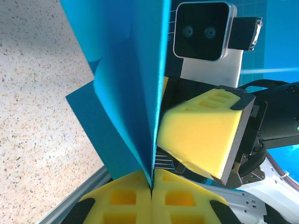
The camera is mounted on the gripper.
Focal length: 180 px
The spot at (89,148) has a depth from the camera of 14.5in.
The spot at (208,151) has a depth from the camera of 3.5in.
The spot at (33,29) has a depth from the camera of 9.7in.
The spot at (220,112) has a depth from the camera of 3.4in.
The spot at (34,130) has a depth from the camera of 9.8in.
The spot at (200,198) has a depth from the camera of 2.5in.
